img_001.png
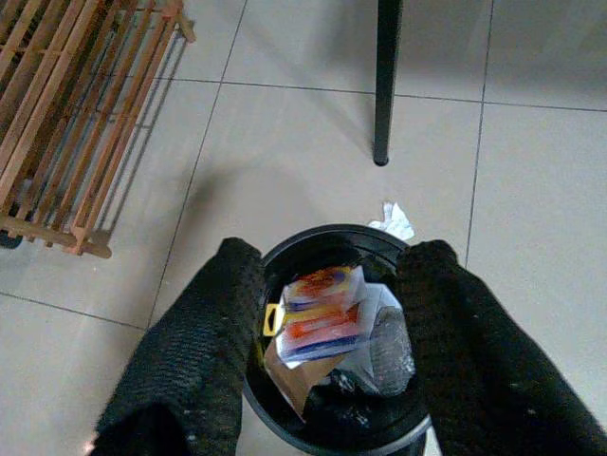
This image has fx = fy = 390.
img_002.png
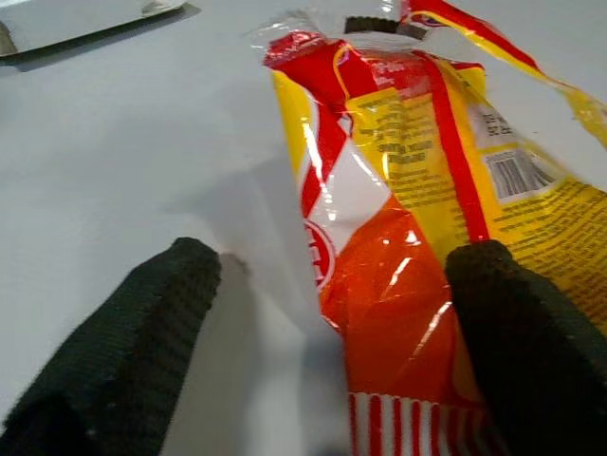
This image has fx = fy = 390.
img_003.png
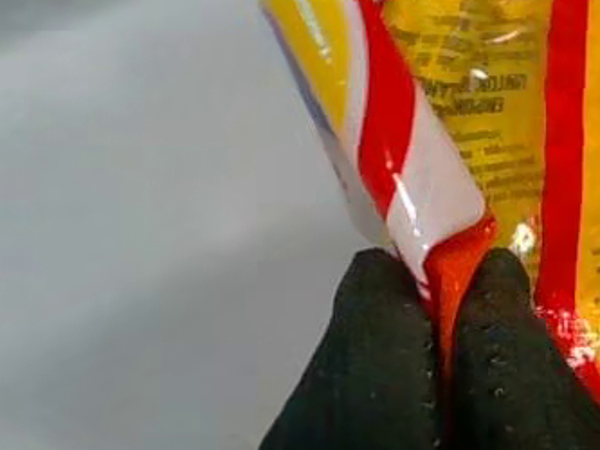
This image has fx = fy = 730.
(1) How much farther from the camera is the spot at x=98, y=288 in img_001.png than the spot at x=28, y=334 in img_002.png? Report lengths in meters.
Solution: 0.657 m.
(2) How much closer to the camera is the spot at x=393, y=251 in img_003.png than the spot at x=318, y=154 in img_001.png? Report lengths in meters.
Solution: 0.647 m.
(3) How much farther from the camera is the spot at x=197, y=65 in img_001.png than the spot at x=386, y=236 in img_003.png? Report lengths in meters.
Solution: 0.760 m.
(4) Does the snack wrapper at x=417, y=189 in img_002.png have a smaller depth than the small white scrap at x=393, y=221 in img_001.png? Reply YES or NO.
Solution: YES.
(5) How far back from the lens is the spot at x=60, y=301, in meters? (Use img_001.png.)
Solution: 0.773 m.
